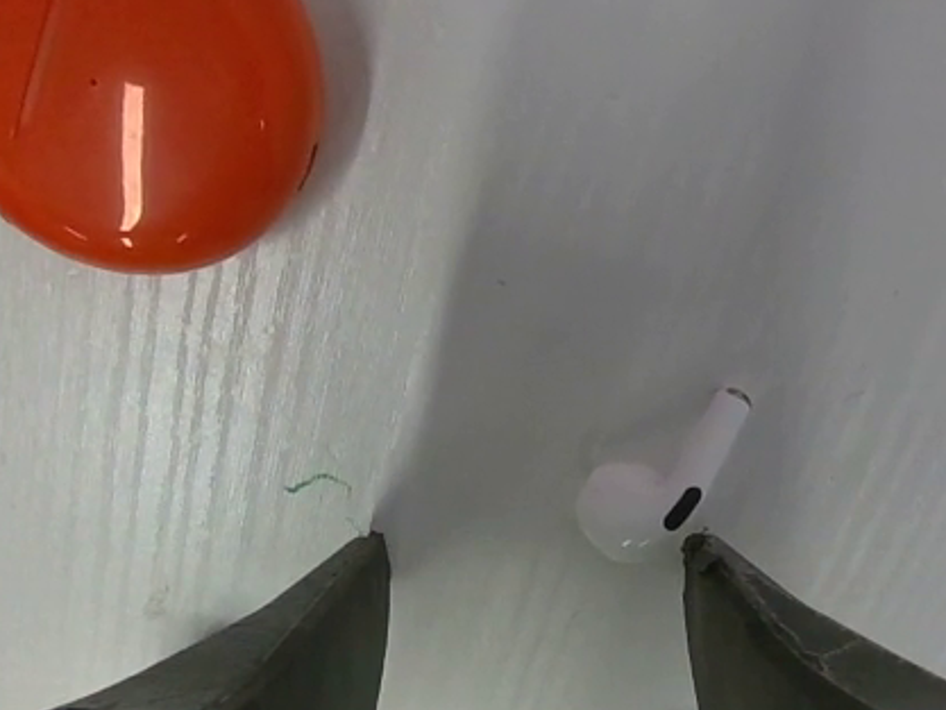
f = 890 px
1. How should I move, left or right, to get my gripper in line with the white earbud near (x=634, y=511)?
Right
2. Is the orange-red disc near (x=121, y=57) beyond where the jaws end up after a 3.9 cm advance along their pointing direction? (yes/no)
No
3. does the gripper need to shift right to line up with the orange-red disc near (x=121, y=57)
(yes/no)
No
